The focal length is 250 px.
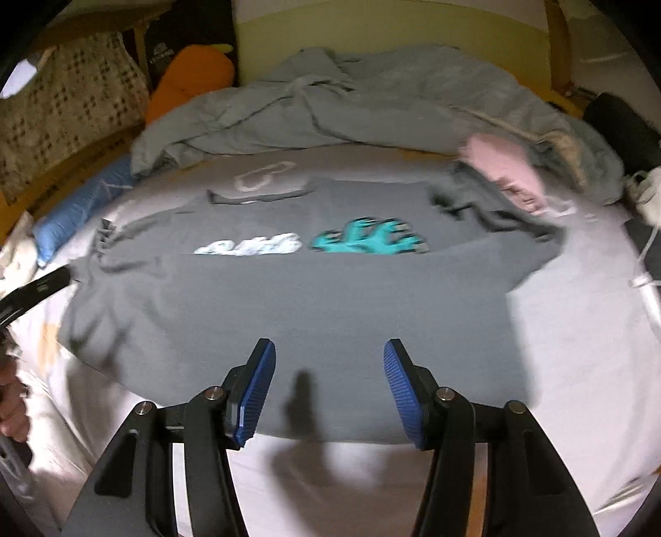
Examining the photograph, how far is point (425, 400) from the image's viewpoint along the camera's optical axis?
72 mm

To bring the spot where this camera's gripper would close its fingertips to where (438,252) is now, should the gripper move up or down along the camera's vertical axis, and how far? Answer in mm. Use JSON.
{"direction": "up", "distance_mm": 59}

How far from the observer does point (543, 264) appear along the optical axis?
7.41 inches

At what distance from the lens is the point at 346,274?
0.690 feet

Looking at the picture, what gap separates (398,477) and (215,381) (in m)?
0.13

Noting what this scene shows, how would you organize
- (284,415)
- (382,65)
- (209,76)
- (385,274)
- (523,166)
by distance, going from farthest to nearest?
(209,76) > (382,65) > (523,166) > (385,274) > (284,415)

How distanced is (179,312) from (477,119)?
64.2cm

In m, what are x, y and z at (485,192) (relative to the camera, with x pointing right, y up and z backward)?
(0.188, 0.104, -0.252)

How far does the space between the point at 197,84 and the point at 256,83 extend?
25.7 centimetres

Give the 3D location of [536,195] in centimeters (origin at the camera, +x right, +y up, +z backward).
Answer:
(26.2, 10.5, -22.9)

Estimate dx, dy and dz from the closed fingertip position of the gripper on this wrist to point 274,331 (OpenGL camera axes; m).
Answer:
(-0.041, -0.002, -0.050)

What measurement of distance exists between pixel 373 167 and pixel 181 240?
1.063ft

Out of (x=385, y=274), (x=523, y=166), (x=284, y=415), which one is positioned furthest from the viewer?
(x=523, y=166)

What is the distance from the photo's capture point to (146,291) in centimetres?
23.0

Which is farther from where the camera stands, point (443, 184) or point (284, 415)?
point (443, 184)

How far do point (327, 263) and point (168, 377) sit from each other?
0.17m

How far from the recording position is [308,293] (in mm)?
201

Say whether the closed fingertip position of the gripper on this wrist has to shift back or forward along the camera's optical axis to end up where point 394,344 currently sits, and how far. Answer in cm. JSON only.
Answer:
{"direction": "back", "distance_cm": 2.0}

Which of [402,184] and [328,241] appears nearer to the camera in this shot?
[328,241]

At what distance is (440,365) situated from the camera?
0.15m

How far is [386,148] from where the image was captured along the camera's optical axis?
1.540 ft

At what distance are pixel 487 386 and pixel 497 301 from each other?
0.236 ft

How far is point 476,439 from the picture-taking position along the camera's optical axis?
5.8 cm

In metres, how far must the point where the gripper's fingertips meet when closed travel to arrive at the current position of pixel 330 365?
0.04

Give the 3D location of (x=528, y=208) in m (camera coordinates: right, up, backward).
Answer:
(0.253, 0.089, -0.240)

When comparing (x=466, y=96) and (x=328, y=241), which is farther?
(x=466, y=96)

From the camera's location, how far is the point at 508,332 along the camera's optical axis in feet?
0.50
